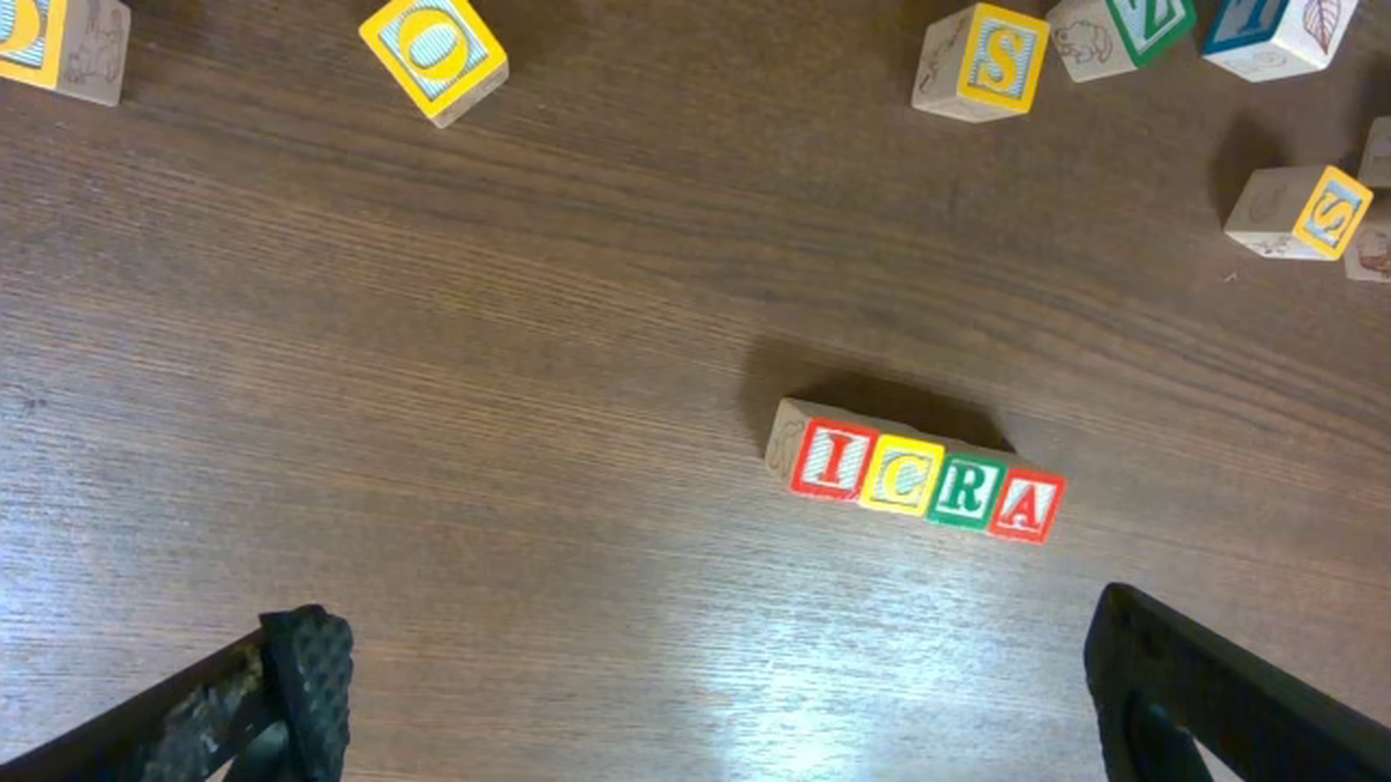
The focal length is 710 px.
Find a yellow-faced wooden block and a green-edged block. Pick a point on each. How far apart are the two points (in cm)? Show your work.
Yellow-faced wooden block: at (905, 463), depth ≈ 27.2 cm
Green-edged block: at (972, 474), depth ≈ 28.0 cm
Offset in the image plane ≈ 3.0 cm
Depth offset = 28.0 − 27.2 = 0.8 cm
Straight-line distance = √(offset in the image plane² + depth offset²) = √(3.0² + 0.8²) = 3.1 cm
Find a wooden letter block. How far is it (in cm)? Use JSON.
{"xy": [1300, 207], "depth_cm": 29.2}
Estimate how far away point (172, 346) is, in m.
0.23
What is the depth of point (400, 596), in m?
0.27
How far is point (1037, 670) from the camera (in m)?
0.35
